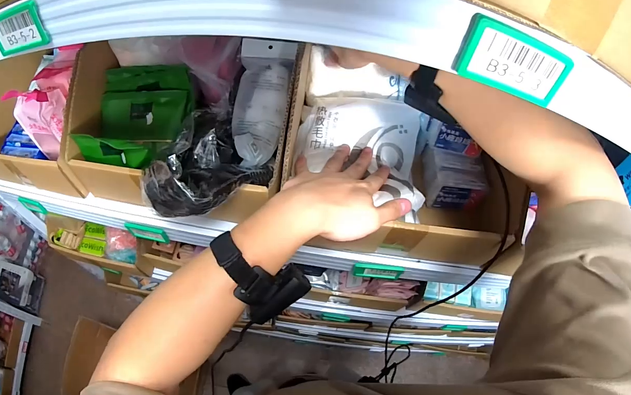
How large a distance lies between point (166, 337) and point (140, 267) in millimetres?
508

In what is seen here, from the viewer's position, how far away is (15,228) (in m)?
1.199

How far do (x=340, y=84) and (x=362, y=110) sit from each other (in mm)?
85

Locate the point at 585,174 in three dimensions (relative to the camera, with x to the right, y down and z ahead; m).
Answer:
(0.201, -0.020, 0.175)

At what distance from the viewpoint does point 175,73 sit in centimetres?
40.5

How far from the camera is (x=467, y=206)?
46.1cm

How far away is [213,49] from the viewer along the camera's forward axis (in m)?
0.424

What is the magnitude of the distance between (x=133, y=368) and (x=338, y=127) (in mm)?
382

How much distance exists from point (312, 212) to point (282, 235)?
33 mm

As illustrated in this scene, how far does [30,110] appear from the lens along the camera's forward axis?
0.990 ft

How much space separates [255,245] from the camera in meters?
0.274

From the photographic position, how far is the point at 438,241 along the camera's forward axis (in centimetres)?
36.3

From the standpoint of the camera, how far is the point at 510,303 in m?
0.228

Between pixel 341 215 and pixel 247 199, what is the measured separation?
0.117 m

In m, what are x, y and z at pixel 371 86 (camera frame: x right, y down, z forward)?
(0.094, -0.183, 0.502)

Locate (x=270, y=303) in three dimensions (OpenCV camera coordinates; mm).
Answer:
(-46, 109, 317)

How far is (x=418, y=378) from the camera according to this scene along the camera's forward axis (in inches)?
54.73
